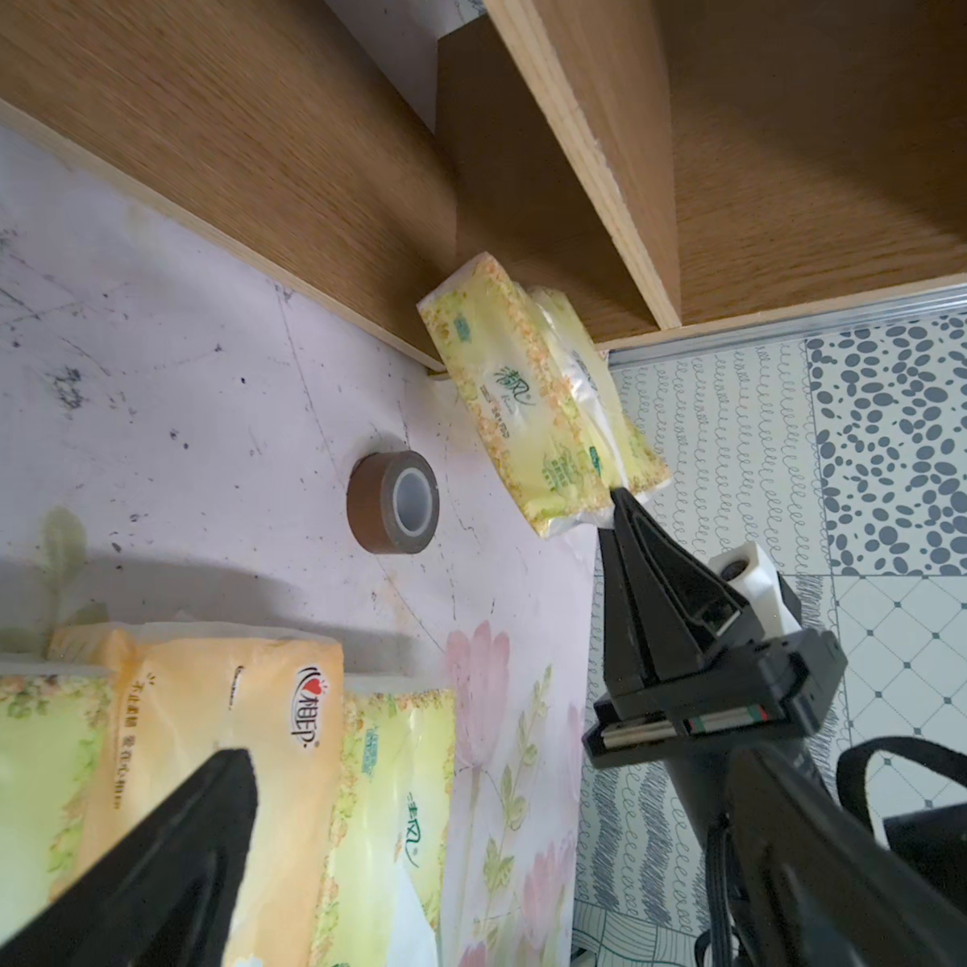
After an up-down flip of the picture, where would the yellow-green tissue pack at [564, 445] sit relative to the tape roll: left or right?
right
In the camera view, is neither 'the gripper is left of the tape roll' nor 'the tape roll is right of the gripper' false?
no
